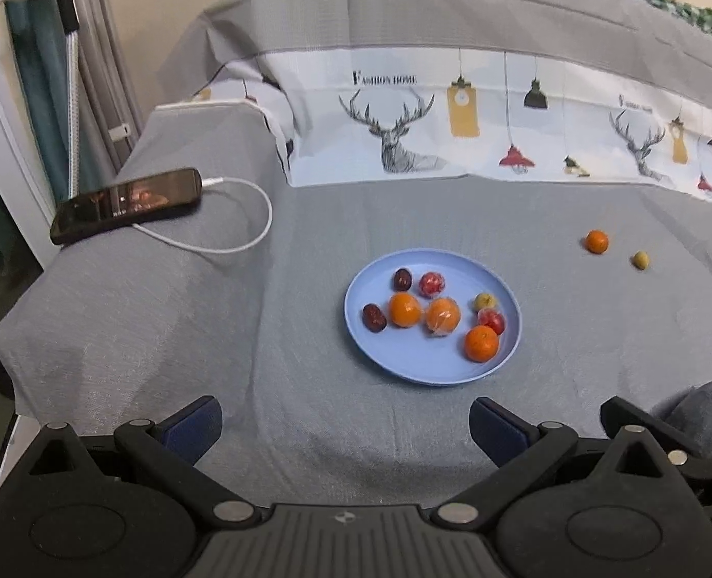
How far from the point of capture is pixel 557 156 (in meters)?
0.705

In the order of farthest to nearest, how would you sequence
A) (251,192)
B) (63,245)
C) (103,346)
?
(251,192)
(63,245)
(103,346)

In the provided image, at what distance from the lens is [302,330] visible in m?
0.431

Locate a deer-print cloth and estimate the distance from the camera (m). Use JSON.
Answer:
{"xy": [462, 120], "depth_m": 0.706}

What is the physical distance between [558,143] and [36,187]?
1.299 metres

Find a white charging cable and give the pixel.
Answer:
[270, 217]

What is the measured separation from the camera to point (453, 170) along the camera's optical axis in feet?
2.228

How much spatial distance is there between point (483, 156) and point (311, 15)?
1.465 ft

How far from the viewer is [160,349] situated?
25.3cm

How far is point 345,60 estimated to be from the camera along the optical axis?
65.5cm

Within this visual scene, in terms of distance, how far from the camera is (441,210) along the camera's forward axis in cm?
59.6

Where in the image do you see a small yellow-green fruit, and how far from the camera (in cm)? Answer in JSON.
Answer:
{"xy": [640, 259], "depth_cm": 48.4}

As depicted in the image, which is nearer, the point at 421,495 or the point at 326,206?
the point at 421,495

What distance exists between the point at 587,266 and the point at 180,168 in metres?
0.560

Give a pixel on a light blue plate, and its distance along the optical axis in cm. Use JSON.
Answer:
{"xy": [385, 361], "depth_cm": 39.2}

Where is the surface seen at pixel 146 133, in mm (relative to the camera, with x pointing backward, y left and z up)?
(-489, 320, 244)

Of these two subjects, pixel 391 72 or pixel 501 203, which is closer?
pixel 501 203

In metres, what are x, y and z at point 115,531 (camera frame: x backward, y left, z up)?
(-0.046, 0.041, -0.041)

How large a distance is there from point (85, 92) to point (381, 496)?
964 mm

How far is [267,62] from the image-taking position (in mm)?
630

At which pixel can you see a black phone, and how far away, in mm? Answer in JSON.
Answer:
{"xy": [126, 204], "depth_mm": 322}

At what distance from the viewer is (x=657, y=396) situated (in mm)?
333
